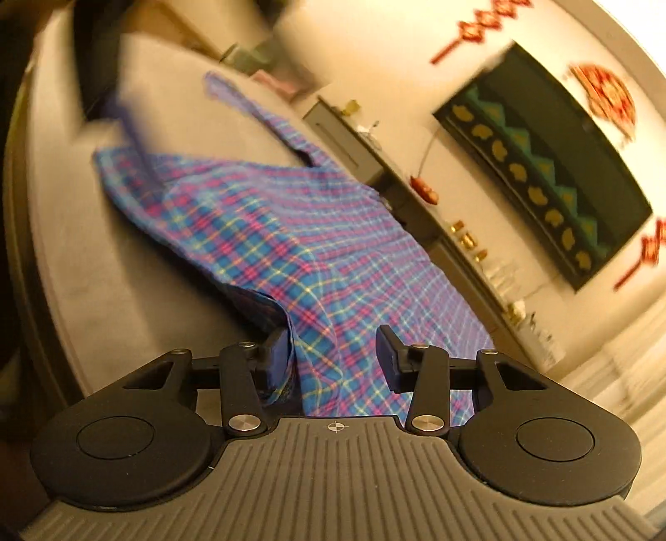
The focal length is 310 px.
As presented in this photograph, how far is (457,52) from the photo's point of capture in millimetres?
1646

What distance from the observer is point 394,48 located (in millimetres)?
1814

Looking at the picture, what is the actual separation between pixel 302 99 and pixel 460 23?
1343 mm

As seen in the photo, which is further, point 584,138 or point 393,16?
point 393,16

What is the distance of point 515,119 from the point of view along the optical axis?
1.528m

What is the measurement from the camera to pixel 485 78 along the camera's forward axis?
61.00 inches

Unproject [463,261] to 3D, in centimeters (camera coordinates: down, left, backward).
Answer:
(-5.4, -68.3, -162.7)

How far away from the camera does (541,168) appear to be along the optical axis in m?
1.519

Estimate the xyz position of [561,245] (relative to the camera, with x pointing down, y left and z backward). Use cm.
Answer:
(-15.6, -134.8, -154.9)

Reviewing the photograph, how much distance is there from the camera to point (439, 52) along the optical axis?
5.562 feet

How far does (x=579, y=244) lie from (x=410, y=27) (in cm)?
188.8

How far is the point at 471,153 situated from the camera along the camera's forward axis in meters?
1.720

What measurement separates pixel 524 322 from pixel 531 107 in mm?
1364

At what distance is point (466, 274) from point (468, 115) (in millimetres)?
992

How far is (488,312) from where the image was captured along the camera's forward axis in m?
1.580

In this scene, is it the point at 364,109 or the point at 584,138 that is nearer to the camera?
the point at 584,138

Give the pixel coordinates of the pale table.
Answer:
[104, 291]
